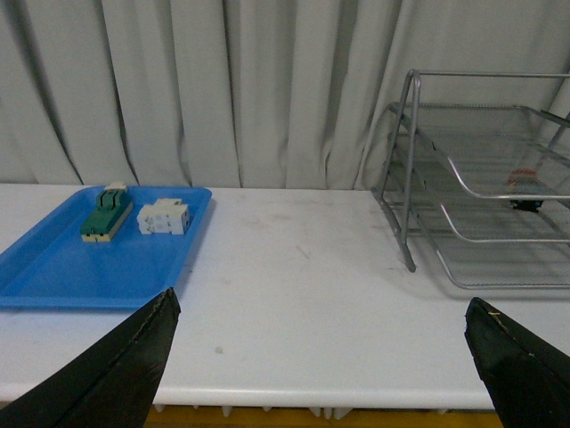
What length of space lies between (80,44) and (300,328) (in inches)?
23.13

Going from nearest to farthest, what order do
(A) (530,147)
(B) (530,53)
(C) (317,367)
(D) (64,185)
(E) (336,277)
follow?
1. (C) (317,367)
2. (E) (336,277)
3. (B) (530,53)
4. (A) (530,147)
5. (D) (64,185)

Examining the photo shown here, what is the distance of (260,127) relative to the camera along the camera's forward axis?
2.218 feet

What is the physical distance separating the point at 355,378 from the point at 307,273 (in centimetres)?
17.9

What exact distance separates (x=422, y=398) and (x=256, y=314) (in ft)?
0.69

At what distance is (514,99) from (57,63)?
81.8 cm

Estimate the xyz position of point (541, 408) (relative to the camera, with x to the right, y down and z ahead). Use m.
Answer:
(0.053, 0.039, 0.073)

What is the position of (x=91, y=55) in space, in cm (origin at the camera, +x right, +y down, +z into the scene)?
(-33.3, -28.1, 60.7)

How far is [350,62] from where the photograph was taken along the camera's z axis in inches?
23.69

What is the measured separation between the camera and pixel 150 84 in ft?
2.05

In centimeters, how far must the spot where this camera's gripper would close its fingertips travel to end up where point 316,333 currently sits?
34.9

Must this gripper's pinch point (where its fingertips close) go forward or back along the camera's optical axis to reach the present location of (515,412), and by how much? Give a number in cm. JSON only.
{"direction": "back", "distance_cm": 2.2}

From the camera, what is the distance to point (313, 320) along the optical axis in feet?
1.47

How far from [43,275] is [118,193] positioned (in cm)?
18.8

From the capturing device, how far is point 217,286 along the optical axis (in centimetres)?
49.9

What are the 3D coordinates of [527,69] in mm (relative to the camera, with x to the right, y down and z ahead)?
(424, -261, 613)

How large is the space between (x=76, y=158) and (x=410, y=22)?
0.67 m

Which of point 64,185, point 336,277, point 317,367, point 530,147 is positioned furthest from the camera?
point 64,185

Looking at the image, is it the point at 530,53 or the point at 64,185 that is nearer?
the point at 530,53

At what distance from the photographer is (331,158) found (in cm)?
70.9

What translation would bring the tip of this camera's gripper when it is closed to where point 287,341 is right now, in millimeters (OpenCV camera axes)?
(-6, 123, 316)

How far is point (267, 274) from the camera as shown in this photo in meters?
0.52

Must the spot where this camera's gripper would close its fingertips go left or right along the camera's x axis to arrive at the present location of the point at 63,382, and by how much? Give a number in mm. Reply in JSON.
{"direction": "left", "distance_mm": 50}

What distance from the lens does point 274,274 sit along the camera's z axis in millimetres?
524

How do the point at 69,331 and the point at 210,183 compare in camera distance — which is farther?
the point at 210,183

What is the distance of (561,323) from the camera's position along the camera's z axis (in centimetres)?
45.1

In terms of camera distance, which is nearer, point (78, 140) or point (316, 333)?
point (316, 333)
